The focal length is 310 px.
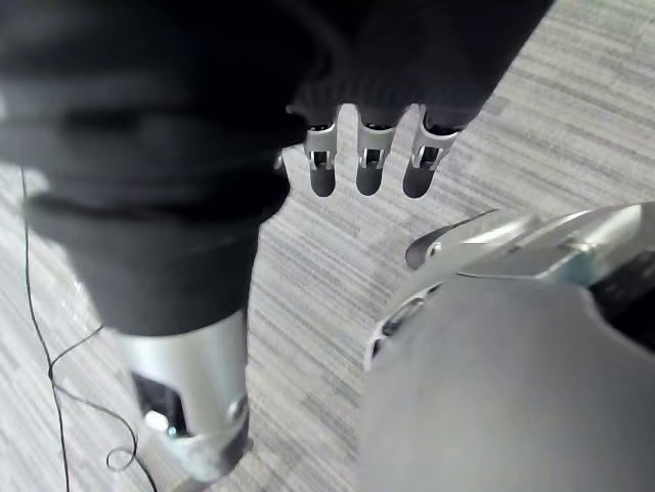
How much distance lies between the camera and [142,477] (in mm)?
829

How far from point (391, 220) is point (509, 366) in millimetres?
533

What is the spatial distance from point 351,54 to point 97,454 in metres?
1.218

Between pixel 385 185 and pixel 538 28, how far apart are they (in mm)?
358

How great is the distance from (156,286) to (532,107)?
2.189ft

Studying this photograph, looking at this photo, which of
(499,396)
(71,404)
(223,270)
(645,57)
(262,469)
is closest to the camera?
(223,270)

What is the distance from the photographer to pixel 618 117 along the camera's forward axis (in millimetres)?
484

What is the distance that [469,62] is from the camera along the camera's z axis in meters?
0.072

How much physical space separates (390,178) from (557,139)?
276 millimetres

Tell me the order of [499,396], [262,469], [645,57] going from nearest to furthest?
[499,396], [645,57], [262,469]

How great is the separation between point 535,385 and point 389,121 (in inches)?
4.08

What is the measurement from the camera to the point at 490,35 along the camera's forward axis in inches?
2.56

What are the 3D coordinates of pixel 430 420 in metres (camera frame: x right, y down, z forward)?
(0.036, 0.052, 0.100)

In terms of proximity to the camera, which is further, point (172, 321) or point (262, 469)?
point (262, 469)

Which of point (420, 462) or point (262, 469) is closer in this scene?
point (420, 462)

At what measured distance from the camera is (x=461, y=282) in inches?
5.36

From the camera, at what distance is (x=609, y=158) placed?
48.9cm

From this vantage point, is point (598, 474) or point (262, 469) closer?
point (598, 474)

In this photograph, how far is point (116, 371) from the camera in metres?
0.873

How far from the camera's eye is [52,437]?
3.171 feet

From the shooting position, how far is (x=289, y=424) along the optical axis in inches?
26.46

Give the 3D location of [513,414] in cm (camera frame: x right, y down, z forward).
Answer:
(5.4, 4.3, 8.6)

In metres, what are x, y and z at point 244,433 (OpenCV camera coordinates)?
(-0.022, 0.051, 0.091)
